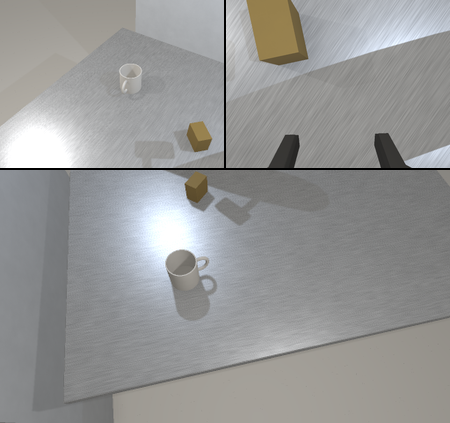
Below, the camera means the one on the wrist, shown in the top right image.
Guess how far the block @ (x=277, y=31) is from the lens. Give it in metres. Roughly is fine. Somewhere near 0.20m.
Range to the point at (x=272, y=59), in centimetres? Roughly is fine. The point at (x=272, y=59) sits about 21cm away.
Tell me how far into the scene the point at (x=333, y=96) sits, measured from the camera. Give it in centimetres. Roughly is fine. Roughly 27cm.
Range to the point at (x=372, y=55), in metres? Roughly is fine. Estimated at 0.26m.
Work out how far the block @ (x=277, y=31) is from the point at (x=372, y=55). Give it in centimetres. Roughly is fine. Around 13cm, point to point.
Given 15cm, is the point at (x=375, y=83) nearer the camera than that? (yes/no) no
